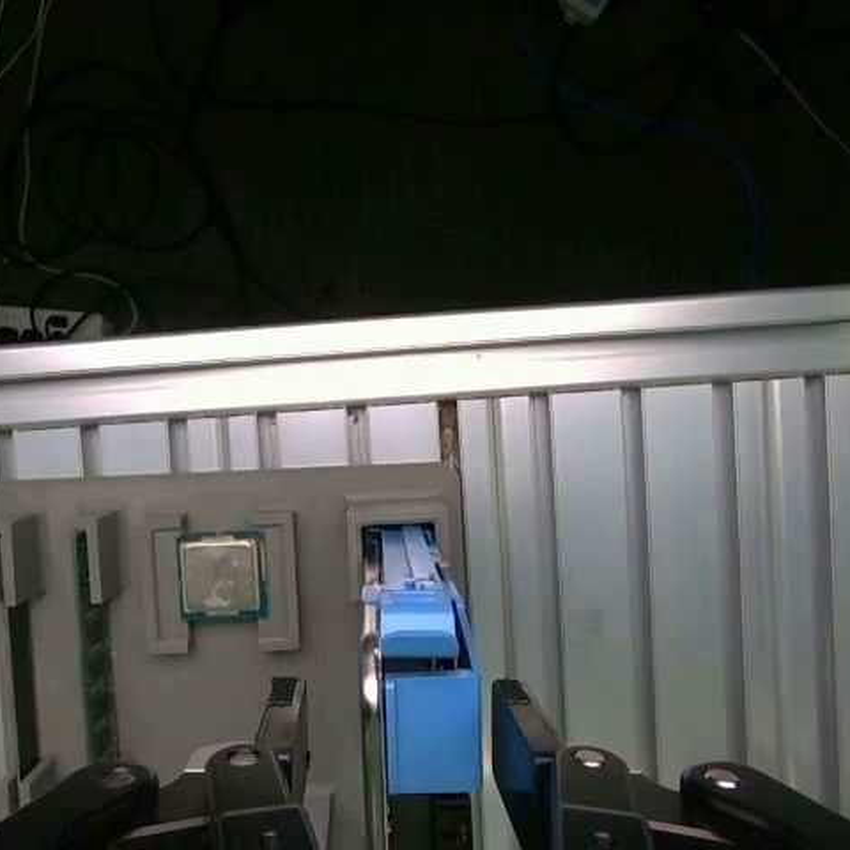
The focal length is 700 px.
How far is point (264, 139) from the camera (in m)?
1.131
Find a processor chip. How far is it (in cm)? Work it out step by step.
Pixel: (220, 574)
Edges: (177, 578), (264, 573)
Apparent span = sqrt((264 - 177)^2 + (578 - 573)^2) = 87 px
Actual span: about 3.7 cm
Distance from the camera = focal length * actual span / apparent span = 700 * 3.7 / 87 = 29.8 cm
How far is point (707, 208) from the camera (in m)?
1.126
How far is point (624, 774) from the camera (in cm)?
10.4
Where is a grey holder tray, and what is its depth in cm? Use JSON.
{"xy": [324, 498], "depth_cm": 30.3}
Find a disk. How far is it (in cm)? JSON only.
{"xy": [424, 700], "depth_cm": 15.1}
